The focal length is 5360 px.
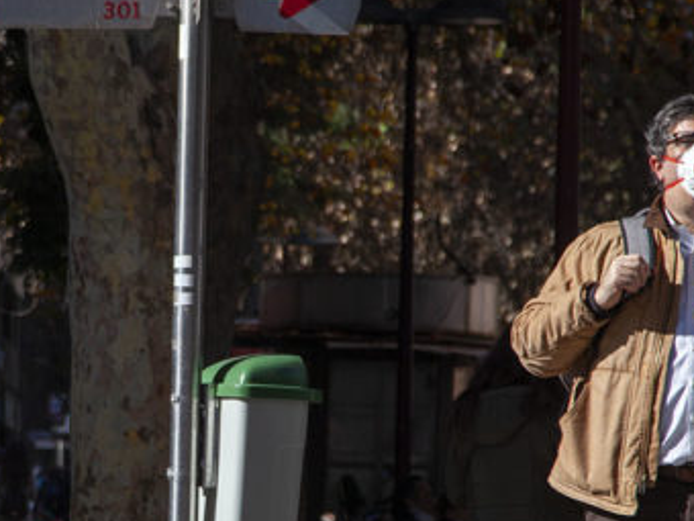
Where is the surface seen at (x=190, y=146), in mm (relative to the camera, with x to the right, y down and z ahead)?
(-495, -362, 16990)

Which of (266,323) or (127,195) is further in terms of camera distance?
(266,323)

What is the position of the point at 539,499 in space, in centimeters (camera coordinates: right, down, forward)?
(69, 86, 1932)

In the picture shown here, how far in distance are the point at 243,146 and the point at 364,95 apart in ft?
134

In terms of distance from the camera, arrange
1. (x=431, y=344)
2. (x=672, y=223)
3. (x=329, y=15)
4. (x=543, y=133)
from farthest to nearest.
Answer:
(x=543, y=133)
(x=431, y=344)
(x=329, y=15)
(x=672, y=223)

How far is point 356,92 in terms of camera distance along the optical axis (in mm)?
67677

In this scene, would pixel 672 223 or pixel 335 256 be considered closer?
pixel 672 223

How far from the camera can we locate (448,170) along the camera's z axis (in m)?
71.4

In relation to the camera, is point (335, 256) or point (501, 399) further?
point (335, 256)

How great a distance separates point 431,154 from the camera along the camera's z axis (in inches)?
2749

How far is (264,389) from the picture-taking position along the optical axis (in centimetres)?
1640

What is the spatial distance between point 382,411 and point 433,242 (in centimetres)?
2550

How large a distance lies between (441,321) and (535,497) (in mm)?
29199

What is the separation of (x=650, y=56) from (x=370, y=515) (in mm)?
9298

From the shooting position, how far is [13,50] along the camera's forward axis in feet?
122

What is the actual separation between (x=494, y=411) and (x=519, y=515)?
1.55ft

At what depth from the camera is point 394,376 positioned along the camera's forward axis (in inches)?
1927

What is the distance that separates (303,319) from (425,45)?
13.9 metres

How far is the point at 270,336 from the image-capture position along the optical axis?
48.4 m

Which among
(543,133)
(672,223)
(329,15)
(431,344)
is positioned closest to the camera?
(672,223)

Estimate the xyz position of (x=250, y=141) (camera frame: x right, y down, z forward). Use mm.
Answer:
(-448, -548, 24800)

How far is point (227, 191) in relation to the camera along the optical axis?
23.8 meters

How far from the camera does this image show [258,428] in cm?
1642
